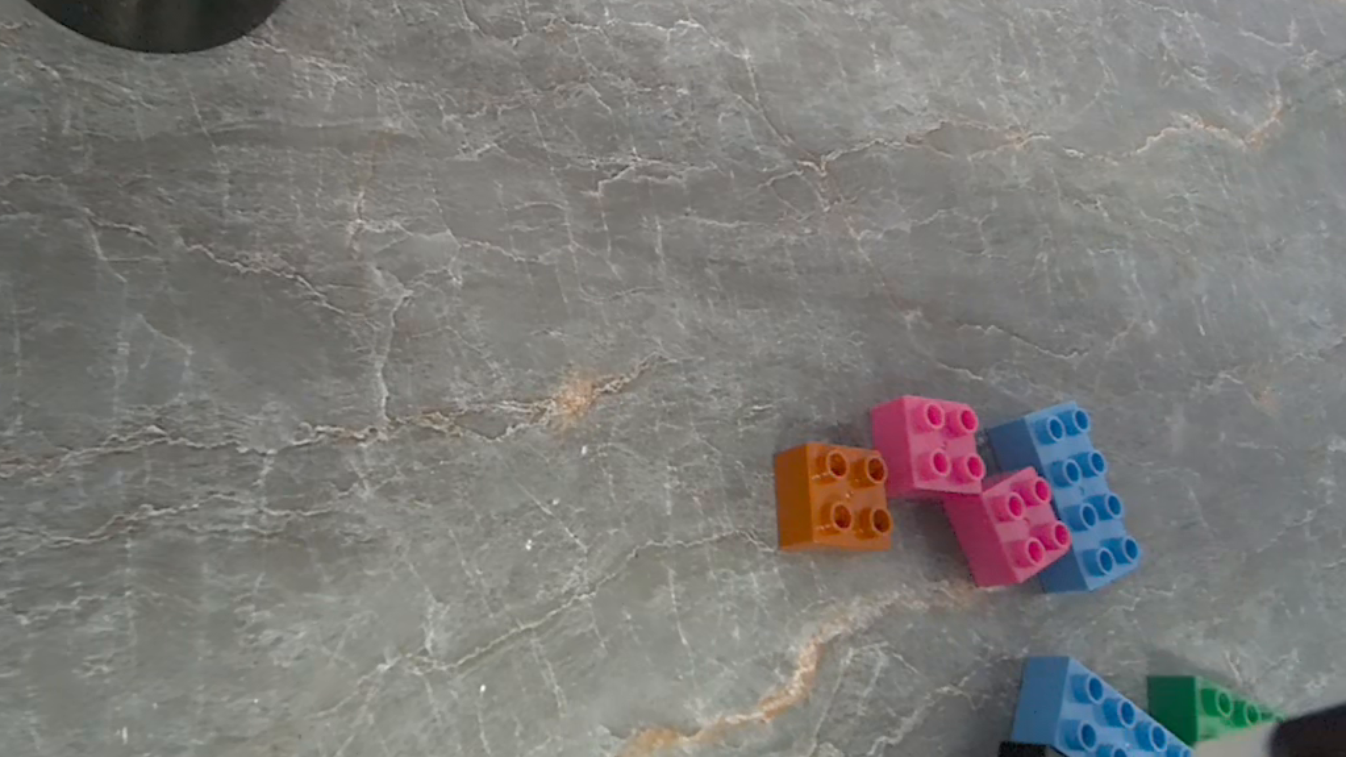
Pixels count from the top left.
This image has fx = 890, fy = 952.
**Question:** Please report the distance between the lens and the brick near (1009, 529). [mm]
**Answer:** 323 mm or so.

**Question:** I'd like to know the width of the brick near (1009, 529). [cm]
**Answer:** Approximately 3.7 cm.

